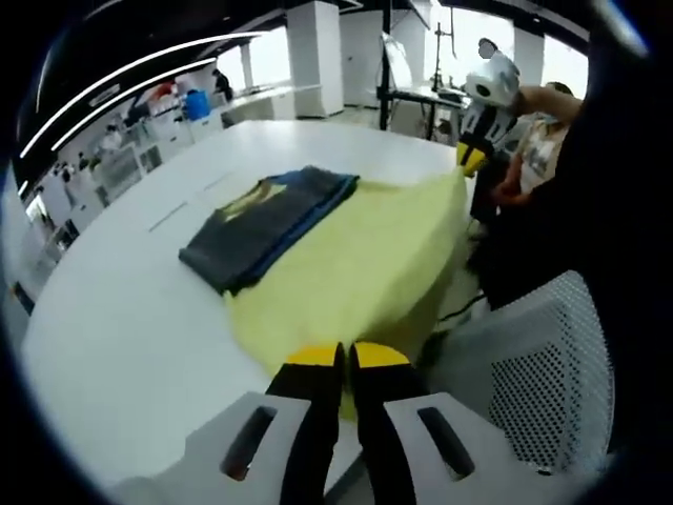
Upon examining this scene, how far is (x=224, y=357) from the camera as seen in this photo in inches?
8.14

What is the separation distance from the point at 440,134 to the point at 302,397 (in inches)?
95.71

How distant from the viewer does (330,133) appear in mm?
679

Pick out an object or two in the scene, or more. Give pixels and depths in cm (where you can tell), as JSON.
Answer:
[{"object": "white tabletop", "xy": [116, 317]}, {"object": "dark folded garment", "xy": [268, 218], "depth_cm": 32.7}, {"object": "yellow cloth", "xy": [352, 273]}]

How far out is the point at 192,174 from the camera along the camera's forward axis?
0.557m

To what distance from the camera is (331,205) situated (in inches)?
14.11

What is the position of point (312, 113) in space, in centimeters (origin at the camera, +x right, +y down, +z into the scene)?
(-60.4, -250.3, 354.1)

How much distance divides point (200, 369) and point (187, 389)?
3.4 centimetres

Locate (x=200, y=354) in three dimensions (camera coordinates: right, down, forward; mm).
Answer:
(-177, 127, 207)

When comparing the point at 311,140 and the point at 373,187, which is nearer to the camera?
the point at 373,187

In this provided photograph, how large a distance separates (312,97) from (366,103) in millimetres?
1296

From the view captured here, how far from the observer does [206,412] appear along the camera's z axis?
15.6 centimetres

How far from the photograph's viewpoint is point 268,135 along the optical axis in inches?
28.72

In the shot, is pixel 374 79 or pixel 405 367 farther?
pixel 374 79

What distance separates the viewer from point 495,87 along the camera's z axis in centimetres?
18.2

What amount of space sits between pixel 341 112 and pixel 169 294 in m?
4.664

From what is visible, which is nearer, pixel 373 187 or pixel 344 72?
pixel 373 187

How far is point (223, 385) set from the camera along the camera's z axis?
18.3 cm
